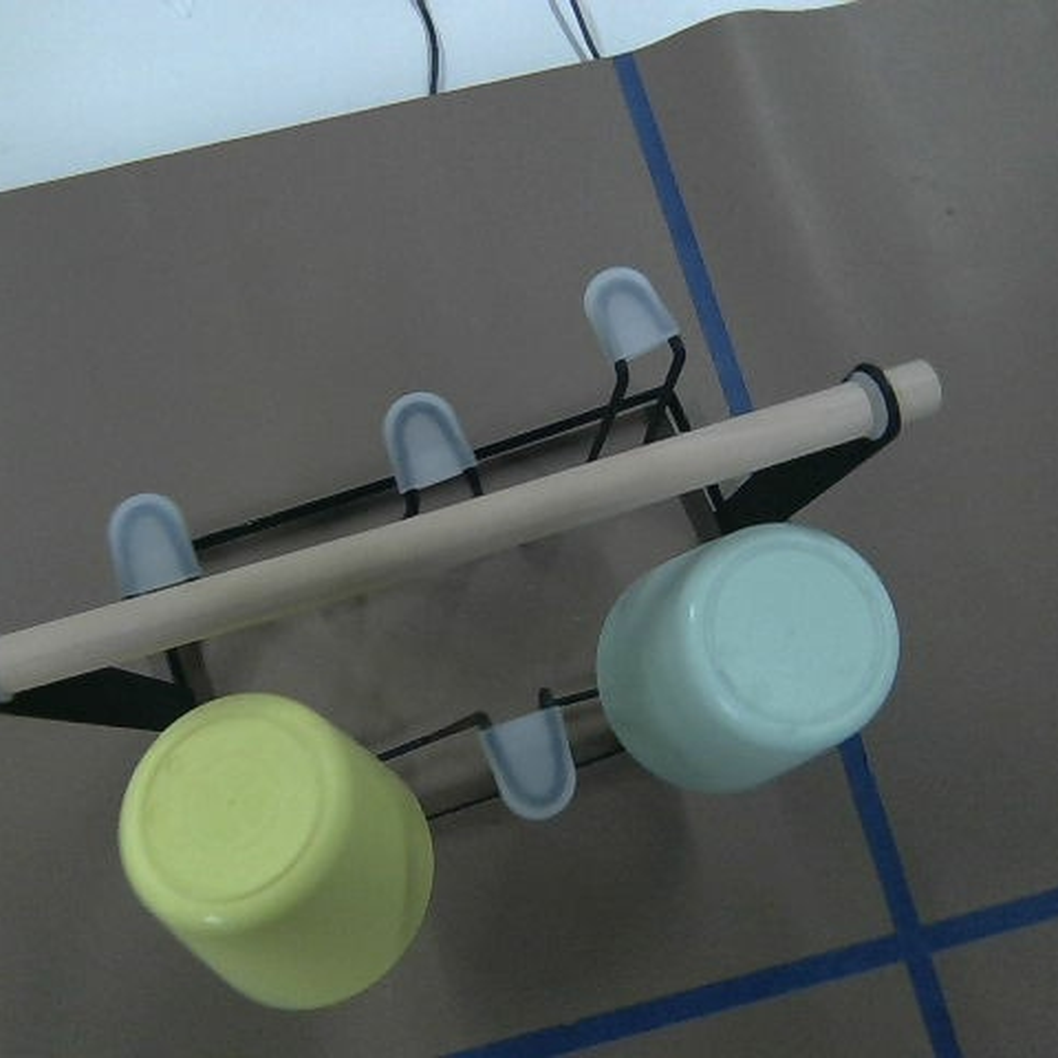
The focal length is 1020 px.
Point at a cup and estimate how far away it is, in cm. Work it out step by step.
Location: (276, 847)
Edge pixels: (191, 947), (366, 749)
Apparent span = sqrt((366 - 191)^2 + (947 - 749)^2) = 264 px
Actual span ≈ 6.1 cm
Distance = focal length * actual span / apparent span = 1020 * 6.1 / 264 = 23.6 cm
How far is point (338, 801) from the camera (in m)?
0.241
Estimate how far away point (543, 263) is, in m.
0.450
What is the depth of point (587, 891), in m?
0.393
